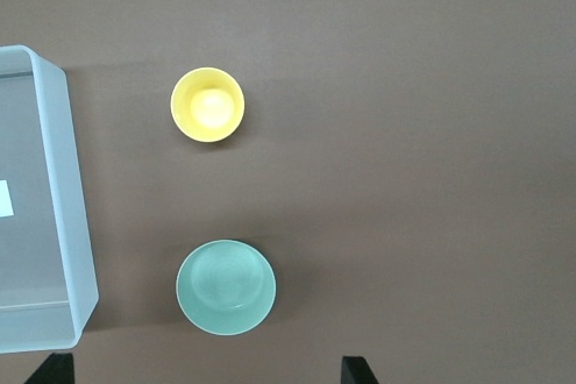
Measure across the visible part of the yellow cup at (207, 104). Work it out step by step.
True size ≈ 8.5 cm
Edge pixels: (207, 68), (207, 141)
Size in pixels = 141 − 68 = 73 px
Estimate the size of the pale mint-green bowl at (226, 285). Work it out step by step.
True size ≈ 12.3 cm
Edge pixels: (176, 287), (275, 287)
Size in pixels = 275 − 176 = 99 px
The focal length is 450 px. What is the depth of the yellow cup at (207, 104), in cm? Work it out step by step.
Depth = focal length × true size ÷ size in pixels = 450 × 8.5 ÷ 73 = 52.4 cm
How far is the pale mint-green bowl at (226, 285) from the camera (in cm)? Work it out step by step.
Depth = focal length × true size ÷ size in pixels = 450 × 12.3 ÷ 99 = 55.9 cm
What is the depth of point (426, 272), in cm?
57.9
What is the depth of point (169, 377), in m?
0.603
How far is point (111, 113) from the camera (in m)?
0.551
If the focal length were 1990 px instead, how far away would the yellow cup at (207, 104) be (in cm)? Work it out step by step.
Depth = focal length × true size ÷ size in pixels = 1990 × 8.5 ÷ 73 = 231.7 cm
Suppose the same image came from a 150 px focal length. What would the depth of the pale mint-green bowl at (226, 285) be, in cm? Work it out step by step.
Depth = focal length × true size ÷ size in pixels = 150 × 12.3 ÷ 99 = 18.6 cm
